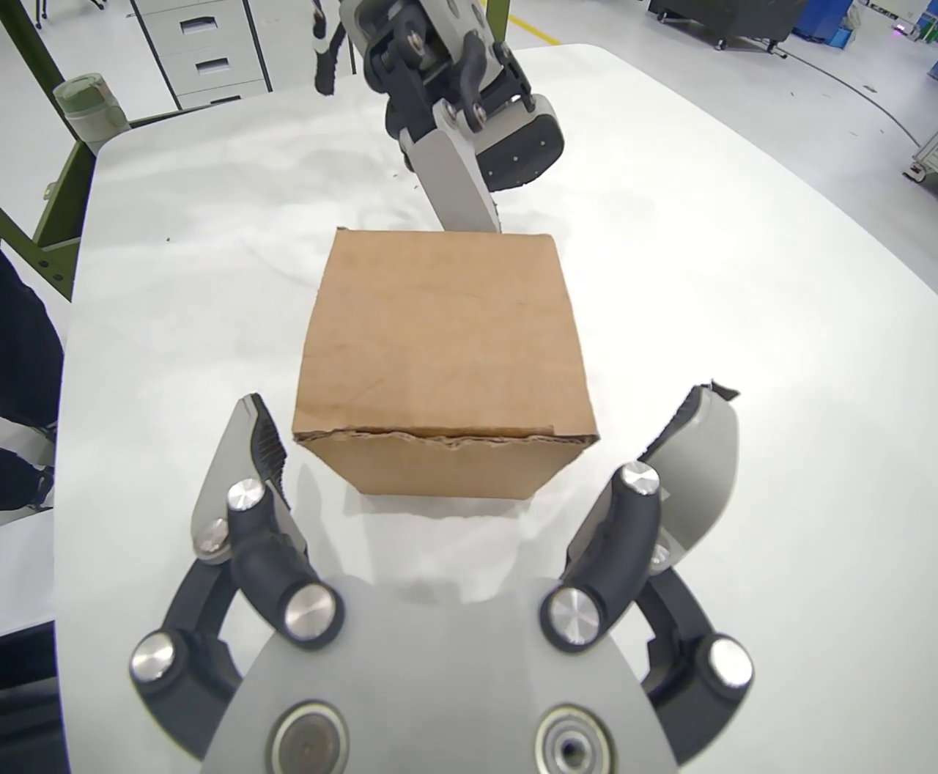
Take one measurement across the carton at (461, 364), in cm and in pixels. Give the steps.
True span ~ 7.1 cm
Endpoints: (302, 359), (584, 368)
Apparent span = sqrt((584 - 302)**2 + (368 - 359)**2) = 282 px
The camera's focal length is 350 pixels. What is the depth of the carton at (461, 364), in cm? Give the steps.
Depth = focal length * true span / apparent span = 350 * 7.1 / 282 = 8.8 cm
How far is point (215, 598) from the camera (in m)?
0.075
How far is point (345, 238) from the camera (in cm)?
11.7
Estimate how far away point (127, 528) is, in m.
0.159
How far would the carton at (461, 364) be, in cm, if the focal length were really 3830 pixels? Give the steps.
Depth = focal length * true span / apparent span = 3830 * 7.1 / 282 = 96.4 cm
